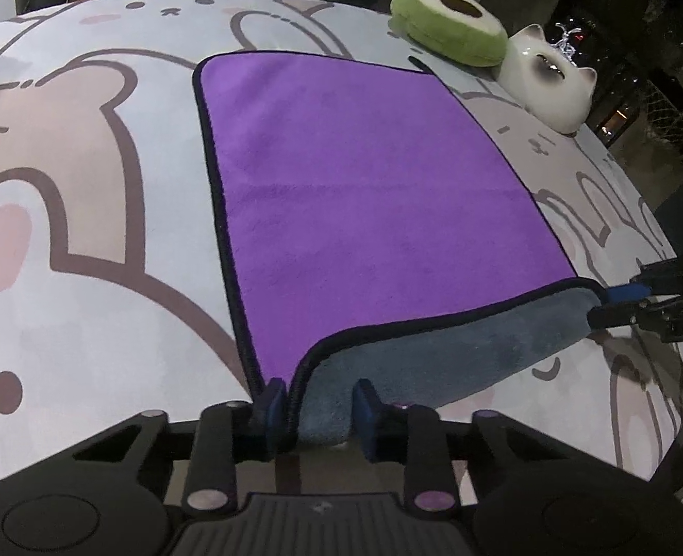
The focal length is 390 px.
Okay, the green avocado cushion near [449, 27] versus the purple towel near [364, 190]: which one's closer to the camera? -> the purple towel
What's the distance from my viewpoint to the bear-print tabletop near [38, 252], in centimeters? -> 16.0cm
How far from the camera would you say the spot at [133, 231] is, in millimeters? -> 187mm
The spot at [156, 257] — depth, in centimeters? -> 18.4cm
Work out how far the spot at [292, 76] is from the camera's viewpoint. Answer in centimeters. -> 30.6cm
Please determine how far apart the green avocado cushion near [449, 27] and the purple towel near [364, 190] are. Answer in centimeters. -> 33.9cm
